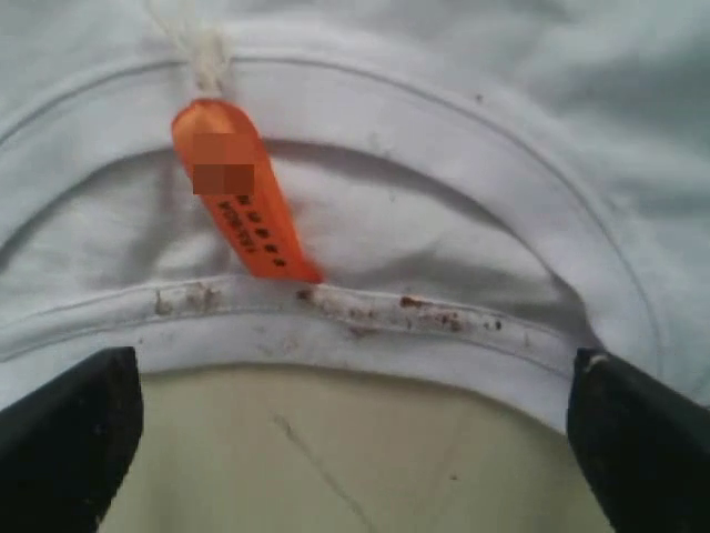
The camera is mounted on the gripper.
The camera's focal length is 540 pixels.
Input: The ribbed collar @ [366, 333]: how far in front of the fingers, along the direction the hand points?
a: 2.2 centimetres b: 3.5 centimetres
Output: b
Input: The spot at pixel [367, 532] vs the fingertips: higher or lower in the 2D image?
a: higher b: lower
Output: b
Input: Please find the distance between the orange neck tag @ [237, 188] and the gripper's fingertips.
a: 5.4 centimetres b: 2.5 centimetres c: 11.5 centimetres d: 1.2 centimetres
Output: a
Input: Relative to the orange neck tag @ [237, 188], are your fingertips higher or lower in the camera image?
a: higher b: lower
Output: b
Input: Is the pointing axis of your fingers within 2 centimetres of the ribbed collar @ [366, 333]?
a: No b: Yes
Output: b
